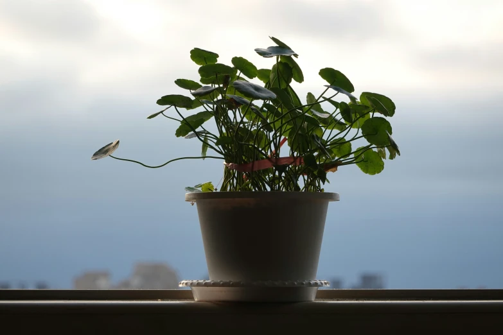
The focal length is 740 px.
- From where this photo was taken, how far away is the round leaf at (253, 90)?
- Around 678 millimeters.
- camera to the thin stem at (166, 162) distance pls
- Around 796 millimeters.
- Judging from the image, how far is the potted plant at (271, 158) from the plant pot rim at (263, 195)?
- Around 53 millimeters.
